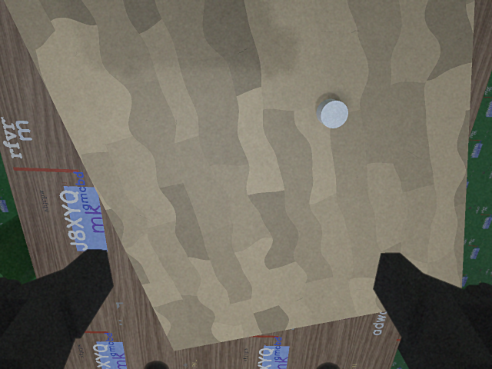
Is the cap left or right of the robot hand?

Right

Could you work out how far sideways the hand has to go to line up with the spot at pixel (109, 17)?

12.6 centimetres left

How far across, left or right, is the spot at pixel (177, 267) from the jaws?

8.8 centimetres left

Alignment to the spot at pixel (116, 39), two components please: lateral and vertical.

12.3 centimetres left, then 10.2 centimetres up

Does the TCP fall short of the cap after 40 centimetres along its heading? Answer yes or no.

No

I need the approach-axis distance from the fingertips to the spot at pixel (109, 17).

Approx. 21.2 centimetres

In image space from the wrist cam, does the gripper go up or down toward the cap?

Up

